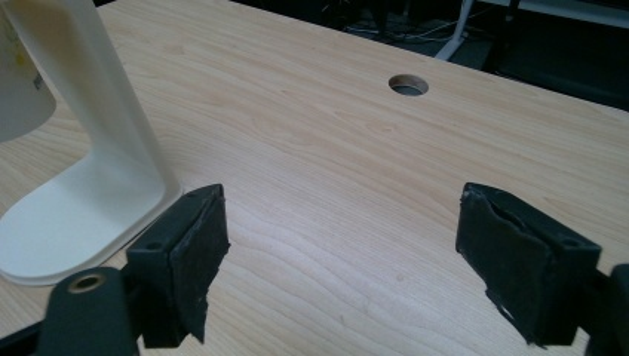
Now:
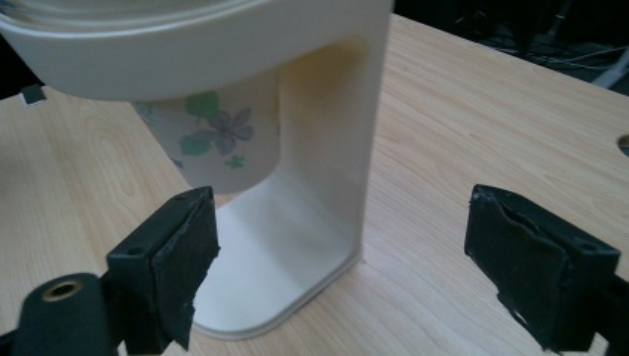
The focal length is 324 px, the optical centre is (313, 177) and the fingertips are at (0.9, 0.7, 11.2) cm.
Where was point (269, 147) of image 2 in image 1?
[34, 96]
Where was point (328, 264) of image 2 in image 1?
[145, 204]
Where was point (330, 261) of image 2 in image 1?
[146, 202]
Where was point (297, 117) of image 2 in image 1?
[63, 73]
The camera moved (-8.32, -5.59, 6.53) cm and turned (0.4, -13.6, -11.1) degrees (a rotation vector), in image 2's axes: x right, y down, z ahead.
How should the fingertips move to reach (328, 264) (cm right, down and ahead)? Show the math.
In image 1: (145, 204)
Lens distortion: small
Corrected for the turn = (145, 204) rotated by (-0.4, 13.6, 11.1) degrees = (231, 181)
Shift in x = 231 - 328 = -97 px
Pixels from centre = 231 - 313 = -82 px
Depth = (focal length * move right - pixels from centre * move ahead) / shift = (324 * (-8.32) - (-82) * 6.53) / (-97) = (-2695.68 - (-535.46)) / (-97) = -2160.22 / (-97) = 22.3 cm
Right of the camera = (x - centre x) * depth / focal length = (328 - 313) * 22.3 / 324 = 1.0 cm
Down from the camera = (y - centre y) * depth / focal length = (264 - 177) * 22.3 / 324 = 6.0 cm
Offset = (right, down, depth) - fingertips = (1.0, 6.0, 22.3) - (0.9, 0.7, 11.2) = (0.1, 5.3, 11.1) cm
Between the fingers? no
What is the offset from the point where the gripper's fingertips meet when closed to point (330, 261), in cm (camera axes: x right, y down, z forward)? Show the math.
In image 1: (146, 202)
Lens distortion: small
Corrected for the turn = (146, 202) rotated by (-0.4, 13.6, 11.1) degrees = (232, 179)
Shift in x = 232 - 330 = -98 px
Pixels from centre = 232 - 313 = -81 px
Depth = (focal length * move right - pixels from centre * move ahead) / shift = (324 * (-8.32) - (-81) * 6.53) / (-98) = (-2695.68 - (-528.93)) / (-98) = -2166.75 / (-98) = 22.1 cm
Right of the camera = (x - centre x) * depth / focal length = (330 - 313) * 22.1 / 324 = 1.2 cm
Down from the camera = (y - centre y) * depth / focal length = (261 - 177) * 22.1 / 324 = 5.7 cm
Offset = (right, down, depth) - fingertips = (1.2, 5.7, 22.1) - (0.9, 0.7, 11.2) = (0.3, 5.0, 10.9) cm
Between the fingers? no
